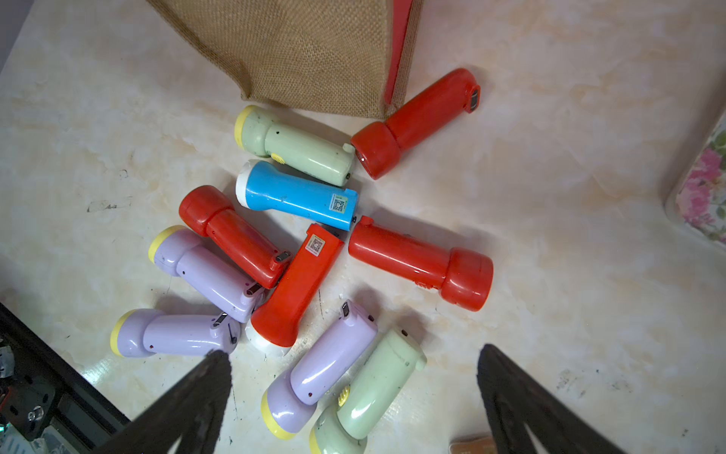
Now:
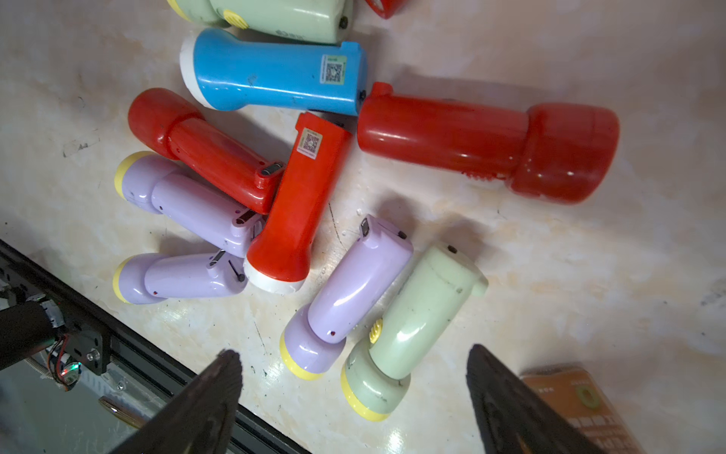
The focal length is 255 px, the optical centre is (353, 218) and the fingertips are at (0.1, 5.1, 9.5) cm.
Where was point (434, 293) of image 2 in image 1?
[390, 365]
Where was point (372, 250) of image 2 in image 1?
[349, 327]
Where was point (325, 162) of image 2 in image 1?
[323, 259]
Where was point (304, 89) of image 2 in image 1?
[317, 210]
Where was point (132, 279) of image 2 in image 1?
[132, 332]
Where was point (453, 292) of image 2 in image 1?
[403, 364]
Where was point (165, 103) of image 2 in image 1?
[212, 198]
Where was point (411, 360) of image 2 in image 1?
[369, 421]
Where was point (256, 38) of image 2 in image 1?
[290, 172]
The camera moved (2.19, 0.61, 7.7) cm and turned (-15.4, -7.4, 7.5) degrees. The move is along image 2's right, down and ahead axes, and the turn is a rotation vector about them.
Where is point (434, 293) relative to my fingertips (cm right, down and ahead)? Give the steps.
Same point in image 1: (390, 365)
Lens distortion: small, but non-square pixels can throw off triangulation
Estimated depth ≈ 15.3 cm
Right of the camera ≈ 4.9 cm
Down from the camera ≈ 4.2 cm
Offset = (right, down, depth) - fingertips = (4.9, 4.2, 15.3) - (0.1, 5.1, 9.5) = (4.8, -0.9, 5.8) cm
Would the fingertips close on that exact spot? no
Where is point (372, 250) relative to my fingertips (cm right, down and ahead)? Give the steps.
Same point in image 1: (349, 327)
Lens distortion: small
With the camera's turn undone = (349, 327) rotated by (15.4, 7.4, -7.5) degrees = (390, 251)
Disparity in x = 390 - 372 = 18 px
Pixels from centre = 390 - 353 = 37 px
Depth = (focal length * move right - pixels from centre * move ahead) / disparity = (255 * 2.19 - 37 * 7.7) / 18 = (558.45 - 284.9) / 18 = 273.55 / 18 = 15.2 cm
Right of the camera = (x - centre x) * depth / focal length = (372 - 353) * 15.2 / 255 = 1.1 cm
Down from the camera = (y - centre y) * depth / focal length = (250 - 218) * 15.2 / 255 = 1.9 cm
Offset = (right, down, depth) - fingertips = (1.1, 1.9, 15.2) - (0.1, 5.1, 9.5) = (1.0, -3.2, 5.7) cm
Would the fingertips close on that exact spot? no
